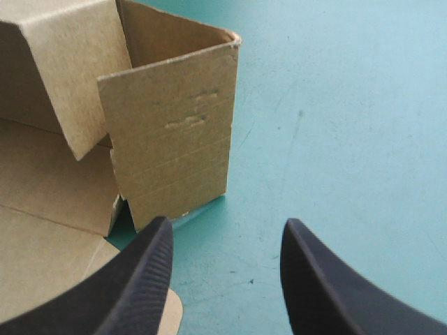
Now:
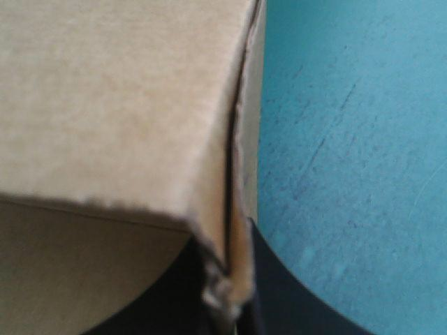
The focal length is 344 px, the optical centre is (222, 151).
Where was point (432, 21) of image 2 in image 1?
[225, 18]
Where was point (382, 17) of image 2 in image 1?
[200, 15]
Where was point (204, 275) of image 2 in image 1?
on the gripper
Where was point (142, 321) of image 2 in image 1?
on the gripper
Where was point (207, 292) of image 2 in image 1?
on the gripper
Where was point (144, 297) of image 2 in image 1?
on the gripper
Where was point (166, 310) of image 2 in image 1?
on the gripper
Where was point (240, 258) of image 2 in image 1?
on the gripper
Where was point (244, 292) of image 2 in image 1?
on the gripper
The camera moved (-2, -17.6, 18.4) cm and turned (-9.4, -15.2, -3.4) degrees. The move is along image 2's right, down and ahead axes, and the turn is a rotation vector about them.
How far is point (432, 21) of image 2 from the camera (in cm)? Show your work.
Match in image 1: (225, 18)
Lens distortion: small
Corrected for the turn = (225, 18) rotated by (9.4, 15.2, 3.4) degrees = (334, -57)
Disparity in x = 334 - 432 = -98 px
Pixels from centre = 334 - 222 = 112 px
Depth = (focal length · move right - pixels from centre · move ahead) / disparity = (344 · (-2) - 112 · 18.4) / (-98) = (-688 - 2060.8) / (-98) = -2748.8 / (-98) = 28.0 cm
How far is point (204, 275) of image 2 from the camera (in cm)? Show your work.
Match in image 1: it moves with the camera, so can't triangulate
Depth ≈ 8.2 cm
